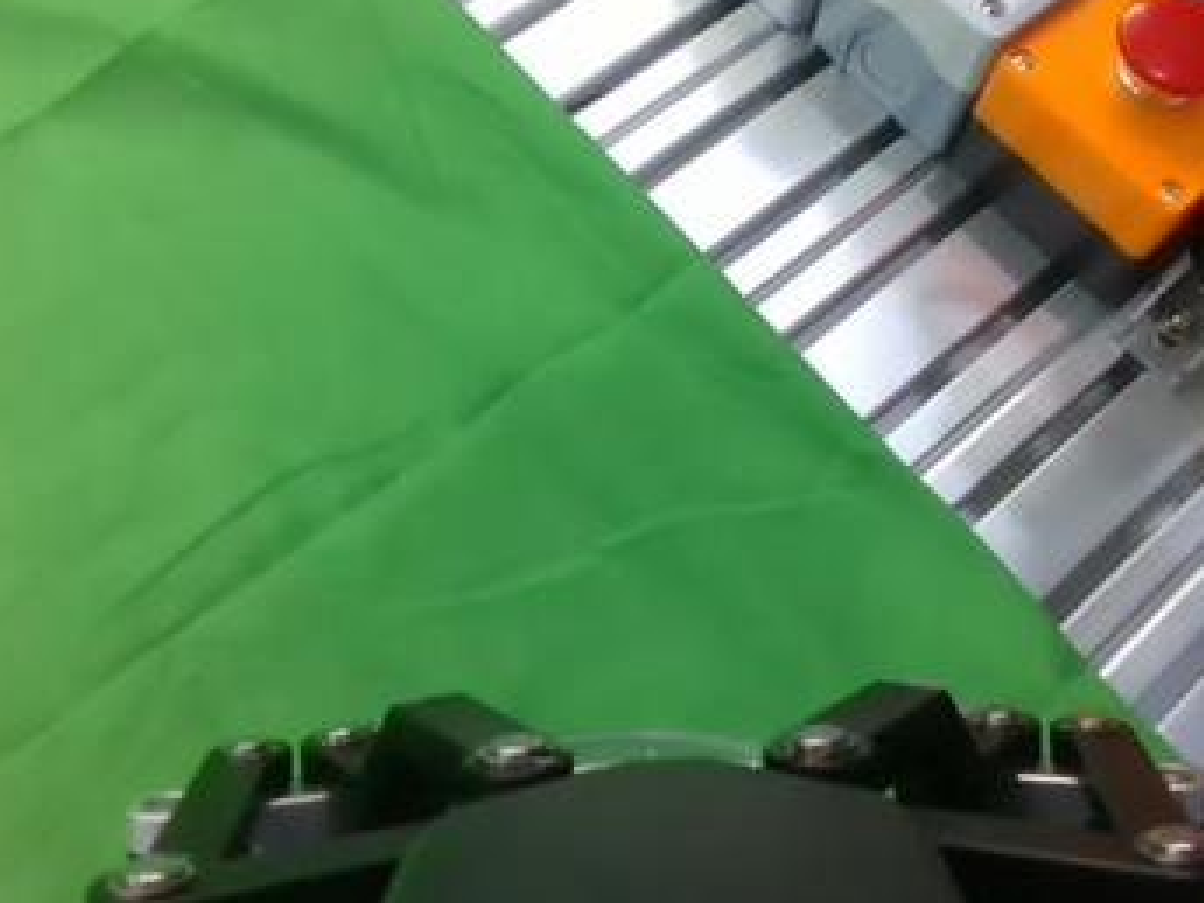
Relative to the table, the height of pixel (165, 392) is 0 cm.
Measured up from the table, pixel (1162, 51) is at 8 cm.
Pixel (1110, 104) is 6 cm above the table.
